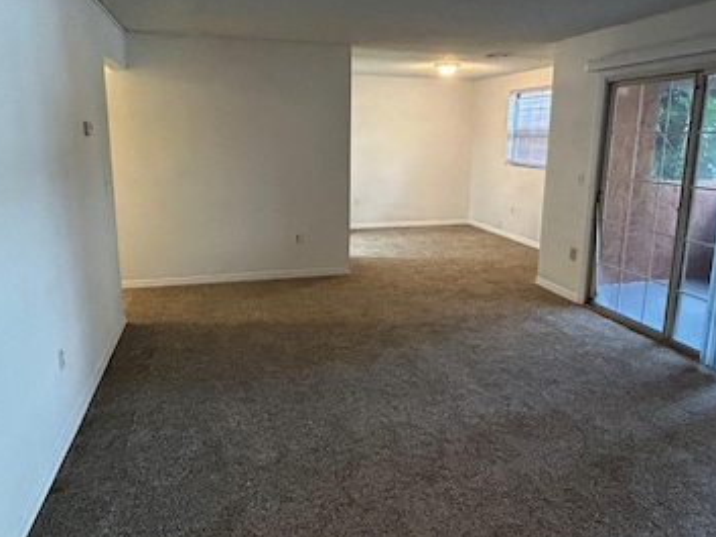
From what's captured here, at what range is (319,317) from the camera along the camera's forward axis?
4.49 meters

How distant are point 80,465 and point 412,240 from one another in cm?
549

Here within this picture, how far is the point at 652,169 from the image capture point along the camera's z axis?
398cm

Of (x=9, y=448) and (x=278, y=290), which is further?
(x=278, y=290)

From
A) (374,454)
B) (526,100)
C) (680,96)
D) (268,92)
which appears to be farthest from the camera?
(526,100)

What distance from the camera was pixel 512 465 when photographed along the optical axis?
99.7 inches

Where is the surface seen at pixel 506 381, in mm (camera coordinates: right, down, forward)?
(915, 684, 3337)

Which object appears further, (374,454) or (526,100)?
(526,100)

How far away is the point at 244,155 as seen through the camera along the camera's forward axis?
5267 millimetres

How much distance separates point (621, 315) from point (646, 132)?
147 cm

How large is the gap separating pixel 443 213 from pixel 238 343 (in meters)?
5.46

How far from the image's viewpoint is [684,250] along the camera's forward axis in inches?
148

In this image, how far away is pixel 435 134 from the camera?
835cm

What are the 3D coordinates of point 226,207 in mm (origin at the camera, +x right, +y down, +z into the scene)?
(-1294, -623, 5367)

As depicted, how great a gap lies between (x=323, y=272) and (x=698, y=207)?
3508 millimetres

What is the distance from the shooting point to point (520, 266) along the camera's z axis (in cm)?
612

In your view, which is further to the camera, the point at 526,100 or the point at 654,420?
the point at 526,100

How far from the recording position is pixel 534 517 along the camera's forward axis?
2.19m

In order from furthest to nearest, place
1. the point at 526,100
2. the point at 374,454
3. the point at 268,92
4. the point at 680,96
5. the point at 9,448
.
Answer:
1. the point at 526,100
2. the point at 268,92
3. the point at 680,96
4. the point at 374,454
5. the point at 9,448

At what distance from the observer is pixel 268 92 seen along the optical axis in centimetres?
517

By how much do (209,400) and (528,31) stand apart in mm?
3709

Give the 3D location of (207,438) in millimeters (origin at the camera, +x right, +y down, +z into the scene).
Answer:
(-740, 834, 2778)

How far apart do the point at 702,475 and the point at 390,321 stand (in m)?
2.39
